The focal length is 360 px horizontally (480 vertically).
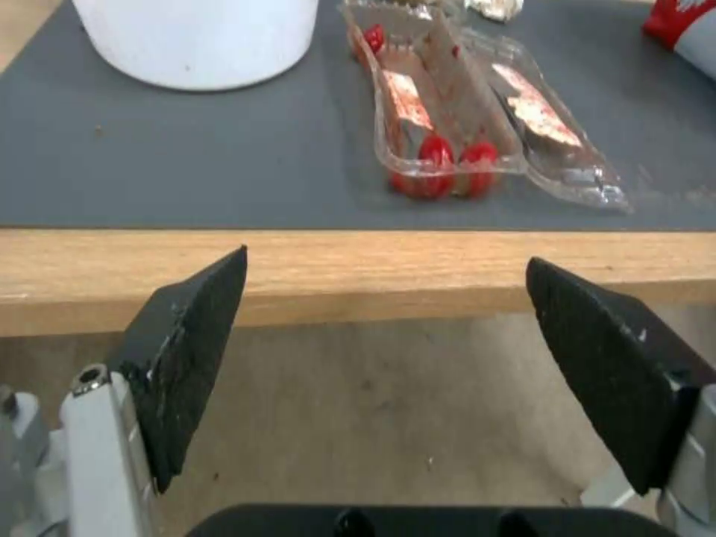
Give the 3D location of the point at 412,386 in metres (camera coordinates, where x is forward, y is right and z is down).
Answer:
(0.975, 0.151, 0.227)

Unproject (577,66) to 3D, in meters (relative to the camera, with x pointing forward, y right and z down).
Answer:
(0.386, 0.238, -0.166)

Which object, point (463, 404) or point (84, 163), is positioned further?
point (463, 404)

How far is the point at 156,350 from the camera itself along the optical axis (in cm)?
7.9

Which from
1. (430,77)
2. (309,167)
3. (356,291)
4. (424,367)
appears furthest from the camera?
(424,367)

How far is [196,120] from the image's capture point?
25.0 centimetres

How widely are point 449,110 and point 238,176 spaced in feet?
0.57

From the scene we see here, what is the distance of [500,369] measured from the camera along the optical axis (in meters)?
1.04

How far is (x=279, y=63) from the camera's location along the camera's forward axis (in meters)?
0.28

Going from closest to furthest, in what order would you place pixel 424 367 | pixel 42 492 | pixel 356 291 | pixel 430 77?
pixel 42 492
pixel 356 291
pixel 430 77
pixel 424 367

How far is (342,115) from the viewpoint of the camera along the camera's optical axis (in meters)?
0.28

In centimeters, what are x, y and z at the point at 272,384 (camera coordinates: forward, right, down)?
(93.2, -21.4, 21.3)

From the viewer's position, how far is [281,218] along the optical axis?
21.4 cm

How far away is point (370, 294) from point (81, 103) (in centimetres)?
21.9

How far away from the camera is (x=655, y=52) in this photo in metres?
0.43

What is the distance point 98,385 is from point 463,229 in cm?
20.2

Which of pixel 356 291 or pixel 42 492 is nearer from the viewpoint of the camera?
pixel 42 492

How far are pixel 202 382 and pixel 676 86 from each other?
1.669 ft

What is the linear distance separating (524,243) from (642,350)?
0.16m

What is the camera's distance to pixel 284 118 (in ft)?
0.87

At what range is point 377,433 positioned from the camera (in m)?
0.90

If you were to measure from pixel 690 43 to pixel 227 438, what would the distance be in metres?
0.95

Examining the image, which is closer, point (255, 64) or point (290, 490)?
point (255, 64)
